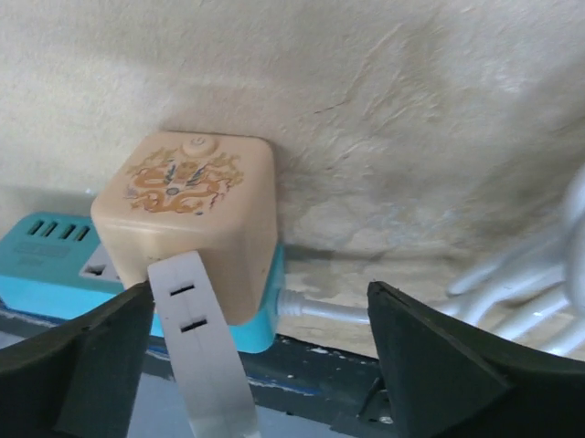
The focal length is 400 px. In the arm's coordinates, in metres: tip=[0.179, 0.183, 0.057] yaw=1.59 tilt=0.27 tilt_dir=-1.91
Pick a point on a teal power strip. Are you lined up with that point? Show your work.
Teal power strip: at (47, 269)
Going straight down, the gripper lands at: (264, 284)
Error right in the image ~ -0.116 m
Error up in the image ~ -0.032 m (measured in the arm's xy plane; from this camera angle, the point appears above the landing spot)
Image right, in the arm's axes = (cos(yaw), sin(yaw)) = (cos(1.59), sin(1.59)) = (-0.019, 1.000)
Image up, in the arm's axes = (-sin(yaw), cos(yaw)) = (-1.000, -0.019)
Move = error right * image right + error up * image up = -0.116 * (-0.019, 1.000) + (-0.032) * (-1.000, -0.019) = (0.034, -0.115) m
New position = tip + move = (0.179, 0.183) + (0.034, -0.115) = (0.213, 0.068) m
Length of the move = sqrt(0.034**2 + (-0.115)**2) = 0.120 m
Lined up (within 0.02 m)? 0.120 >= 0.02, so no
